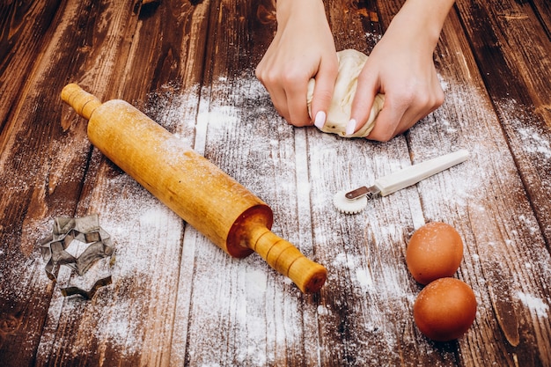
the depth at the brown egg @ (434, 252)?
Roughly 62.7 centimeters from the viewpoint.

Can you tell how far the wooden rolling pin is from the camera?
Approximately 65.9 centimeters.

dist the wooden rolling pin @ (191, 187) to the metal cookie cutter @ (85, 256)?
Looks like 12.1 centimeters.

From the rolling pin handle @ (290, 261), how far is the pastry wheel cutter @ (396, 182)?
My estimate is 16.4 centimeters.

